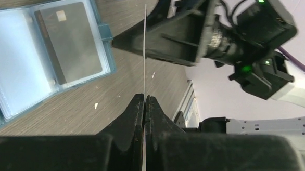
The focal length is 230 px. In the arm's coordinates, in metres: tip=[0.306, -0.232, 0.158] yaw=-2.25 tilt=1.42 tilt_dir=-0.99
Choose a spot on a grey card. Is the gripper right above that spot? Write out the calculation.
Grey card: at (71, 41)
Going straight down, the gripper lands at: (12, 113)
Offset right in the picture ≈ 0.035 m
Offset up in the picture ≈ 0.084 m
Picture right, in the arm's axes = (cos(yaw), sin(yaw)) = (cos(-2.25), sin(-2.25)) = (-0.628, -0.778)
Picture up, in the arm's axes = (-sin(yaw), cos(yaw)) = (0.778, -0.628)
Move = offset right × picture right + offset up × picture up = 0.035 × (-0.628, -0.778) + 0.084 × (0.778, -0.628) = (0.043, -0.080) m
New position = tip + move = (0.306, -0.232) + (0.043, -0.080) = (0.349, -0.312) m
Distance to move = √(0.043² + (-0.080)²) = 0.091 m
Lined up (within 0.02 m)? 0.091 ≥ 0.02, so no
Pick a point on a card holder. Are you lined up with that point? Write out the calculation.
Card holder: at (31, 55)
Going straight down, the gripper lands at: (12, 113)
Offset right in the picture ≈ 0.006 m
Offset up in the picture ≈ 0.060 m
Picture right, in the arm's axes = (cos(yaw), sin(yaw)) = (cos(-2.25), sin(-2.25)) = (-0.628, -0.778)
Picture up, in the arm's axes = (-sin(yaw), cos(yaw)) = (0.778, -0.628)
Move = offset right × picture right + offset up × picture up = 0.006 × (-0.628, -0.778) + 0.060 × (0.778, -0.628) = (0.043, -0.042) m
New position = tip + move = (0.306, -0.232) + (0.043, -0.042) = (0.349, -0.274) m
Distance to move = √(0.043² + (-0.042)²) = 0.060 m
Lined up (within 0.02 m)? 0.060 ≥ 0.02, so no
